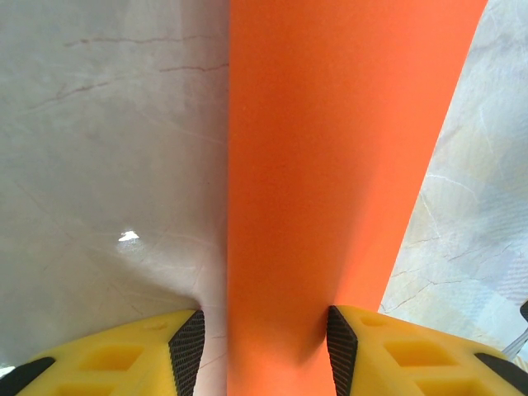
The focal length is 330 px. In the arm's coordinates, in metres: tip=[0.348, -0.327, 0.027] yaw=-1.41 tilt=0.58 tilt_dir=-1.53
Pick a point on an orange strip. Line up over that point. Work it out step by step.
Orange strip: at (343, 84)
Going straight down, the gripper lands at: (257, 316)
Gap right in the image ~ 0.023 m
Gap up in the image ~ 0.063 m
Image right, in the arm's axes = (cos(yaw), sin(yaw)) = (cos(-1.41), sin(-1.41)) = (0.160, -0.987)
Image up, in the arm's axes = (-sin(yaw), cos(yaw)) = (0.987, 0.160)
Move = gap right * image right + gap up * image up = 0.023 * (0.160, -0.987) + 0.063 * (0.987, 0.160) = (0.066, -0.013) m
New position = tip + move = (0.348, -0.327) + (0.066, -0.013) = (0.414, -0.340) m
Length of the move = sqrt(0.066**2 + (-0.013)**2) = 0.067 m
Lined up already (within 0.02 m)? 0.067 >= 0.02, so no
